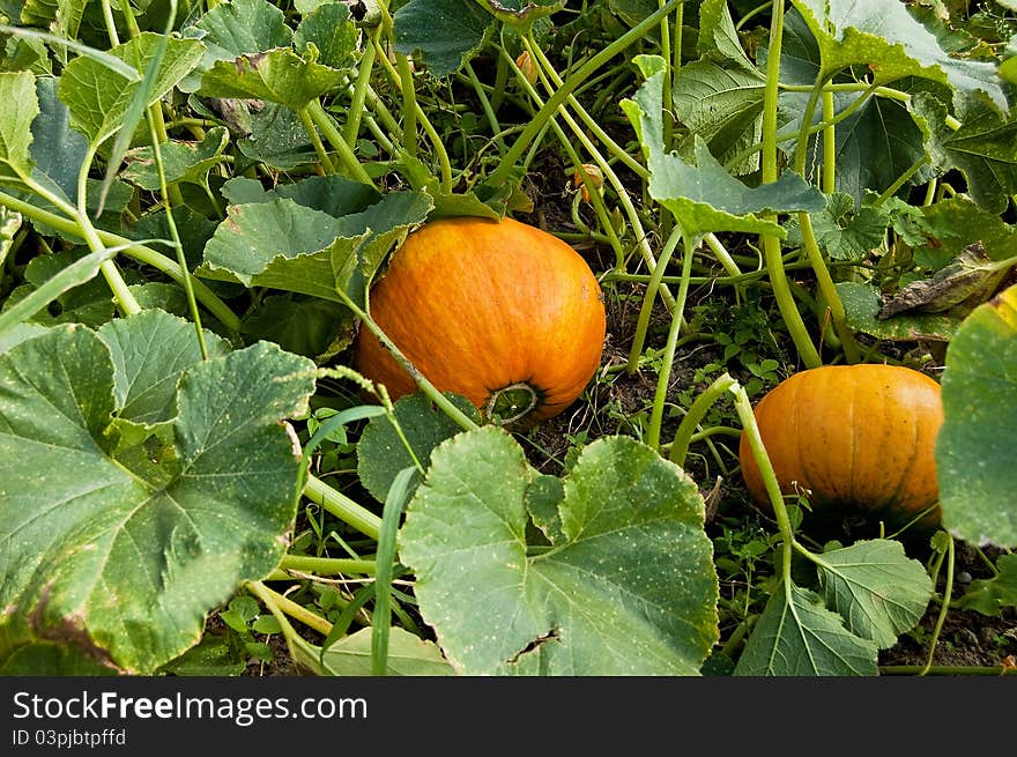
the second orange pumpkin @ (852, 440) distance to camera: 174.2cm
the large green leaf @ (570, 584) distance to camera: 150.9cm
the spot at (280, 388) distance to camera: 148.8cm
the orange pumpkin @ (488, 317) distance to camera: 180.7cm
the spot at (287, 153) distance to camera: 199.4cm
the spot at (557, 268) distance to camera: 186.1cm
